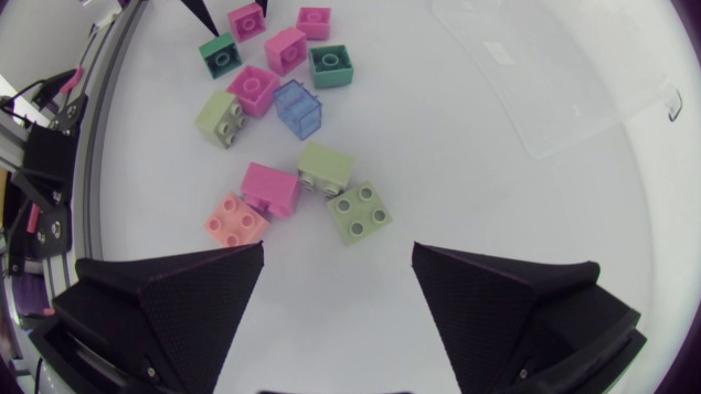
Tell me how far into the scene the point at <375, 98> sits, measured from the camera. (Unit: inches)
It's 7.8 inches away.
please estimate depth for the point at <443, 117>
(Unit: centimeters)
20.2 centimeters from the camera.
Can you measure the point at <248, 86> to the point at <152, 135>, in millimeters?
approx 103 millimeters
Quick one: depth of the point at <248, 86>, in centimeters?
Roughly 17.0 centimeters.
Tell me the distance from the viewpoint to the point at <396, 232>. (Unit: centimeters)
The depth is 17.4 centimeters.
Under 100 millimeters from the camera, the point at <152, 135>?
No.
